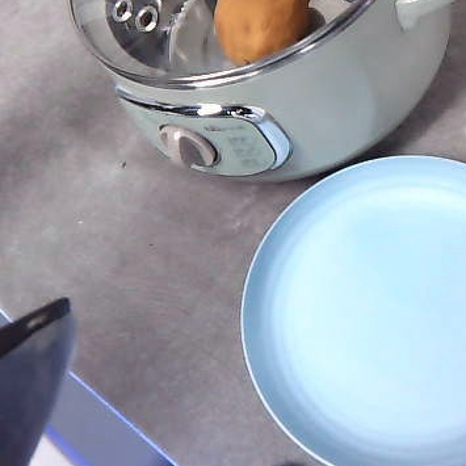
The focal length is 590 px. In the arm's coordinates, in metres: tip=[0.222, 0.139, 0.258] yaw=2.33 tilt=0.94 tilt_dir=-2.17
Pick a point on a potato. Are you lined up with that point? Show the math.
Potato: at (261, 3)
Going straight down, the gripper lands at: (397, 460)
Gap right in the picture ≈ -0.053 m
Gap up in the picture ≈ 0.268 m
Picture right, in the arm's axes = (cos(yaw), sin(yaw)) = (cos(2.33), sin(2.33)) = (-0.688, 0.725)
Picture up, in the arm's axes = (-sin(yaw), cos(yaw)) = (-0.725, -0.688)
Move = gap right × picture right + gap up × picture up = -0.053 × (-0.688, 0.725) + 0.268 × (-0.725, -0.688) = (-0.158, -0.223) m
New position = tip + move = (0.222, 0.139) + (-0.158, -0.223) = (0.064, -0.084) m
Length of the move = √((-0.158)² + (-0.223)²) = 0.273 m
Lined up (within 0.02 m)? 0.273 ≥ 0.02, so no
